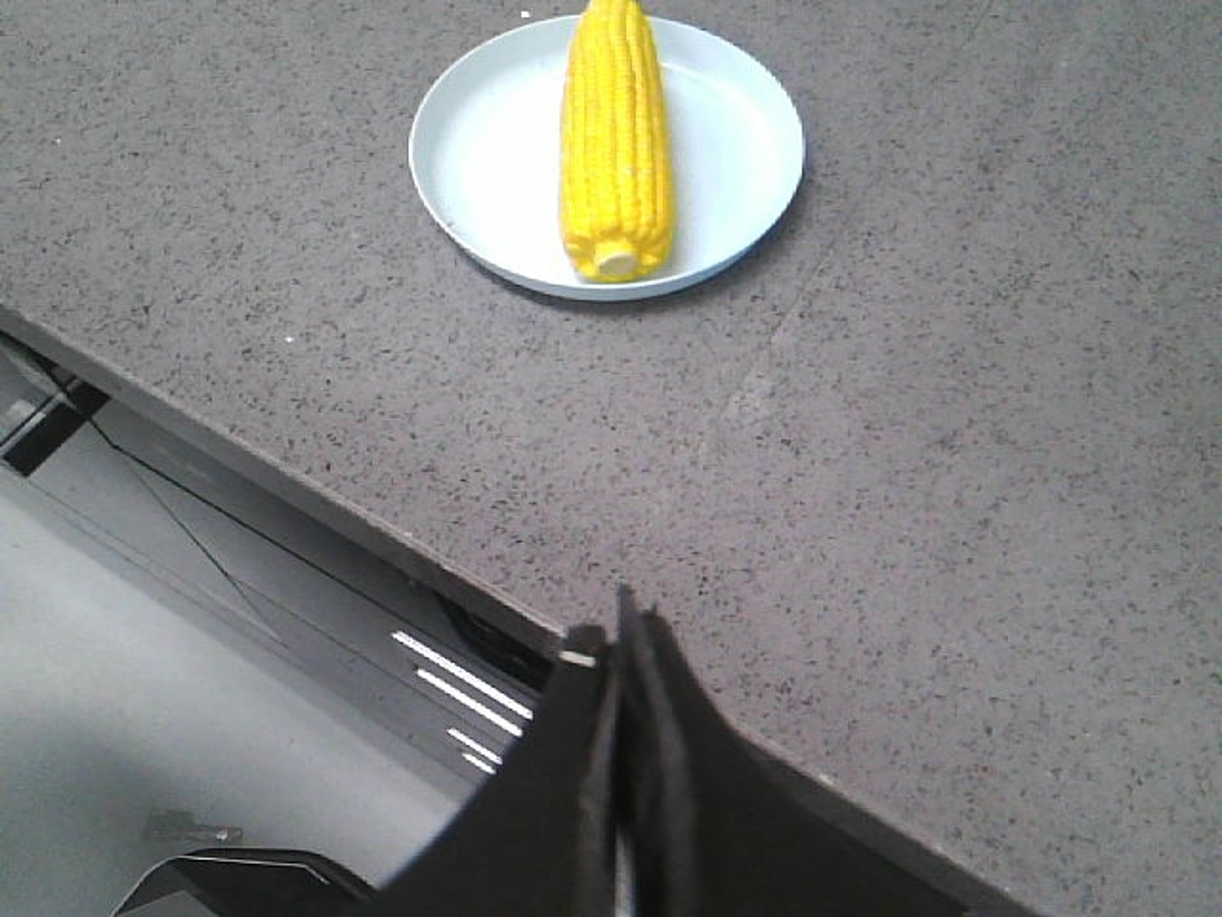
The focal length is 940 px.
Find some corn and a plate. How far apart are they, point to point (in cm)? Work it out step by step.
Corn: at (617, 190), depth ≈ 38.5 cm
Plate: at (485, 128), depth ≈ 47.0 cm
Gap across the image ≈ 8.3 cm
Depth gap = 47.0 - 38.5 = 8.5 cm
Total distance = sqrt(gap across the image^2 + depth gap^2) = sqrt(8.3^2 + 8.5^2) = 11.9 cm
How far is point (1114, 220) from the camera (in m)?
0.440
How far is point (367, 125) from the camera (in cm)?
47.6
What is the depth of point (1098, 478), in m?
0.369
